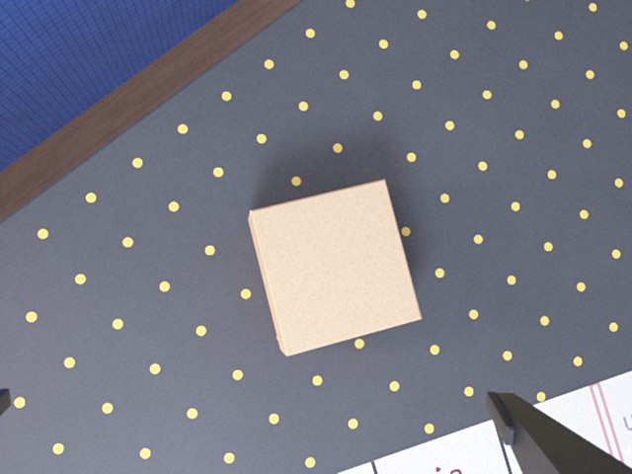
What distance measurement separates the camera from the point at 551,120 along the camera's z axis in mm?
314

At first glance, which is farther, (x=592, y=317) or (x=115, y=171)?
(x=592, y=317)

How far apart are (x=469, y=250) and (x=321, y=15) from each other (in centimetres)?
13.9

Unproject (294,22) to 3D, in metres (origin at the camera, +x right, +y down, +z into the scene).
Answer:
(-0.011, -0.106, 0.299)

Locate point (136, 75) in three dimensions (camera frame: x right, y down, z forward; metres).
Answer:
(-0.278, -0.251, 0.937)

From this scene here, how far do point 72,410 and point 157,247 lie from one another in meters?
0.081

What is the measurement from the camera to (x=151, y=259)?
0.916ft

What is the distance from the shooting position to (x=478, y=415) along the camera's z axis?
294 millimetres

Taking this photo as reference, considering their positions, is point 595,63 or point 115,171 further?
point 595,63

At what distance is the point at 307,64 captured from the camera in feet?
0.978

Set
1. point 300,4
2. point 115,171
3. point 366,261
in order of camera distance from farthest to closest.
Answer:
point 300,4 > point 115,171 > point 366,261

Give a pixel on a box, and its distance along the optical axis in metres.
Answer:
(333, 267), 0.257 metres

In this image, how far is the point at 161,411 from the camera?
27.3 centimetres

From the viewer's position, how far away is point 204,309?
0.920 ft

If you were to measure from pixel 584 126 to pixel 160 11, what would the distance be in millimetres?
662

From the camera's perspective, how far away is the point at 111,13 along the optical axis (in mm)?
736

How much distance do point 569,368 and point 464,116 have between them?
138 millimetres

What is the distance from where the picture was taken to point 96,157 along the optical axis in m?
0.280
